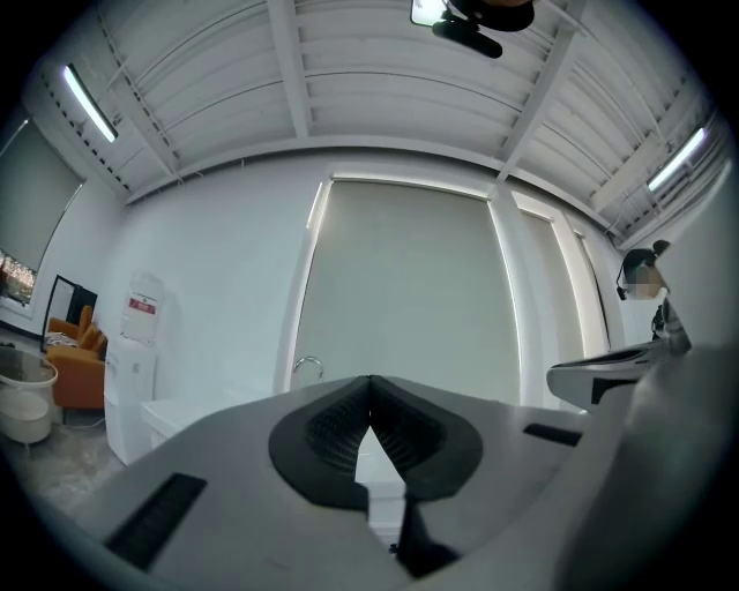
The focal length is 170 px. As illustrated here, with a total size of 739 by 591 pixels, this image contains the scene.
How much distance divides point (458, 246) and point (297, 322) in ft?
4.24

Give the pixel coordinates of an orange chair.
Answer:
(76, 368)

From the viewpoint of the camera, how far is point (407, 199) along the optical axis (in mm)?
1405

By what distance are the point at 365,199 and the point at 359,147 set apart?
640mm

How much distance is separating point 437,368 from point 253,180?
6.816 ft

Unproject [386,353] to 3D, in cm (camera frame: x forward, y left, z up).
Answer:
(97.7, -10.1, -35.9)

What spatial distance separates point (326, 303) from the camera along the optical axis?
1.07 m

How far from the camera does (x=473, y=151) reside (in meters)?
1.21

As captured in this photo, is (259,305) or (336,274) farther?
(336,274)

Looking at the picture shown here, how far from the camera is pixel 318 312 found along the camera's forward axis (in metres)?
1.05

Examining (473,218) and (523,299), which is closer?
(523,299)

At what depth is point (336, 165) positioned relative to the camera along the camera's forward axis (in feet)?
4.44

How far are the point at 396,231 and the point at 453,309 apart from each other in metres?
0.70

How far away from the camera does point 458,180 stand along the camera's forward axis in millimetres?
1366

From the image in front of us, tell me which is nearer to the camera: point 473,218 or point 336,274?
point 336,274

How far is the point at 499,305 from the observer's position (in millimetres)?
1097

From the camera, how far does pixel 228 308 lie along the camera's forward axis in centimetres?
84.2

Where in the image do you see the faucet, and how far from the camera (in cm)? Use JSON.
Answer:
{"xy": [310, 358], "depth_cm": 69.5}

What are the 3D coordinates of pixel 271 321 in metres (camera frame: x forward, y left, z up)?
(0.833, 0.505, -0.152)
